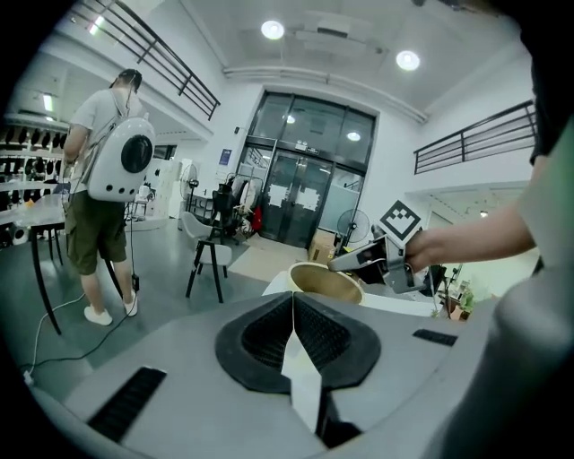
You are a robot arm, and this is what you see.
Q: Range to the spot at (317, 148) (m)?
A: 3.397 meters
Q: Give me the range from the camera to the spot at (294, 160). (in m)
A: 3.435 meters
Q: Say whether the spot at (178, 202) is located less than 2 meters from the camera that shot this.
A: no
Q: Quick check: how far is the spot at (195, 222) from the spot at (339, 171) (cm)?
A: 350.9 centimeters
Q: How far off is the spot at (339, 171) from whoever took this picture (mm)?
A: 3423 millimeters
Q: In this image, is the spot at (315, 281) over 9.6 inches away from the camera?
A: yes
